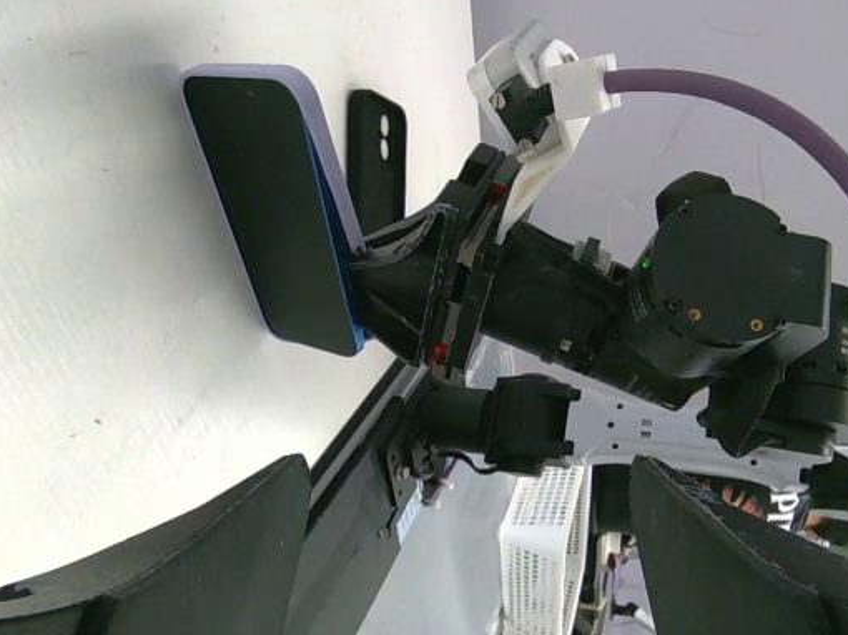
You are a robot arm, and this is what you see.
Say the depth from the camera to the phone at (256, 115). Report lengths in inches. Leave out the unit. 11.3
